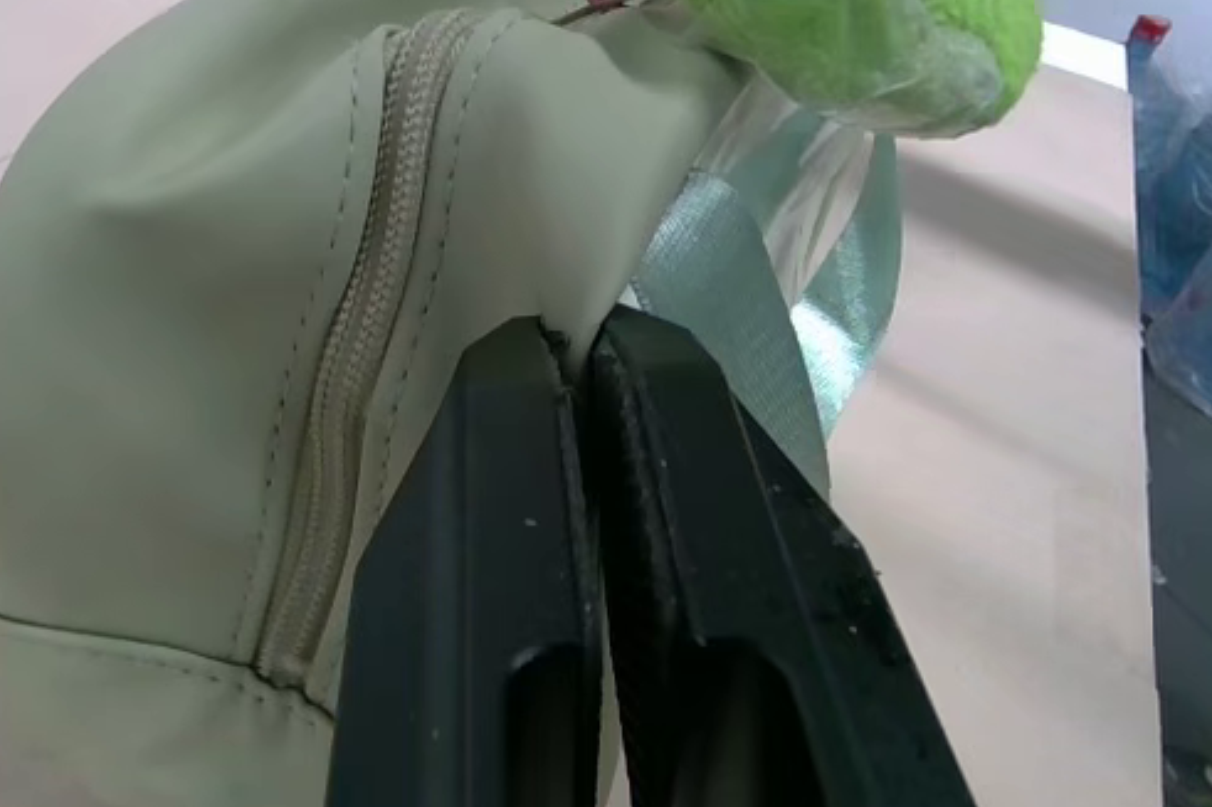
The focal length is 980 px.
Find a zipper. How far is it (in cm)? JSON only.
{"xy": [418, 55], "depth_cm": 10.6}
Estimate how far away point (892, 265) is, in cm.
19.4
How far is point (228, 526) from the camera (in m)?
0.12
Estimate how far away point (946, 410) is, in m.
0.31
